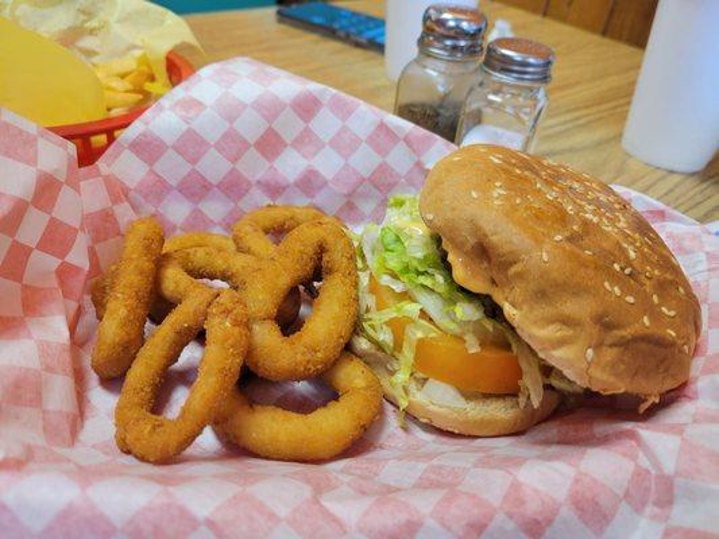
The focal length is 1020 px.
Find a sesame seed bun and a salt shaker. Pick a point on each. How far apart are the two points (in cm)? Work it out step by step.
Sesame seed bun: pixel (565, 267), depth ≈ 39.8 cm
Salt shaker: pixel (441, 69), depth ≈ 58.8 cm
Gap across the image ≈ 12.0 cm
Depth gap = 58.8 - 39.8 = 19.0 cm
Distance = √(gap across the image² + depth gap²) = √(12.0² + 19.0²) = 22.5 cm
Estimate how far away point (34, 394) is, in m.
0.39
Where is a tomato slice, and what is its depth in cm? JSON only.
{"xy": [455, 355], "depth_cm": 42.8}
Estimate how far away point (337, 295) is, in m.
0.45
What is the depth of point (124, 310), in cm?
42.6
